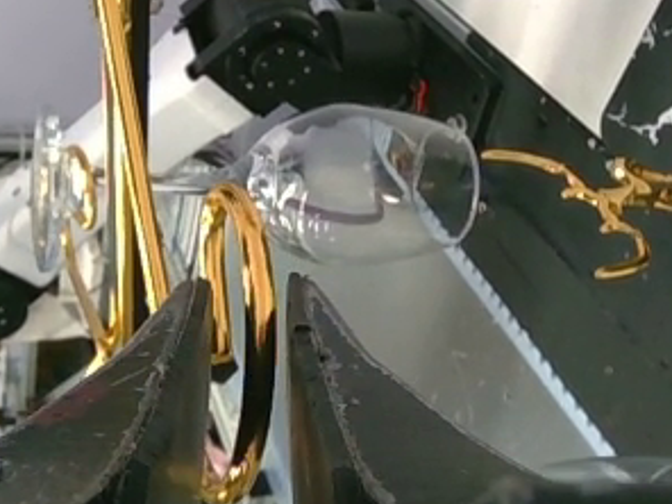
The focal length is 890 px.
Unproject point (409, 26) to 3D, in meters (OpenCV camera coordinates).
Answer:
(0.047, -0.146, 0.571)

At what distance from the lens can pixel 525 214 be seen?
49.2 centimetres

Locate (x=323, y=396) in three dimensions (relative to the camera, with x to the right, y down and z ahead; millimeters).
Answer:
(-1, 15, 95)

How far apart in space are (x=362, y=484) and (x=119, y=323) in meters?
0.215

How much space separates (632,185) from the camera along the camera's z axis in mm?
342

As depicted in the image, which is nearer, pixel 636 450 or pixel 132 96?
pixel 132 96

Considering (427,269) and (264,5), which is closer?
(264,5)

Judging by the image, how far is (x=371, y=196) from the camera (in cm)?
40.5

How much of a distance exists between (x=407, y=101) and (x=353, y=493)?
525 millimetres

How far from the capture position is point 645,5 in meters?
0.408

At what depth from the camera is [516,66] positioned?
0.501m

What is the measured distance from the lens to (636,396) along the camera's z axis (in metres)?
0.427

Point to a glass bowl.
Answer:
[373, 187]

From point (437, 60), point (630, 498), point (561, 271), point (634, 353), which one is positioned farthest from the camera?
point (437, 60)

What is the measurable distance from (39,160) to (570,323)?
0.898 feet

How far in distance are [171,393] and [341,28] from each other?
476 millimetres

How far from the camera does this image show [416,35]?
0.568 meters

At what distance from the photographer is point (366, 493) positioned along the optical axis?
0.222 ft
